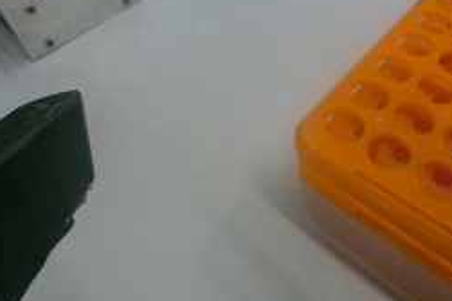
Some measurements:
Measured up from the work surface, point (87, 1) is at 2.3cm.
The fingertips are 10.1cm off the work surface.
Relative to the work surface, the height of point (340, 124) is 4.6cm.
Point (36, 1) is 4.1cm above the work surface.
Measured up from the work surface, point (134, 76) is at 0.0cm.
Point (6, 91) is 0.0cm above the work surface.
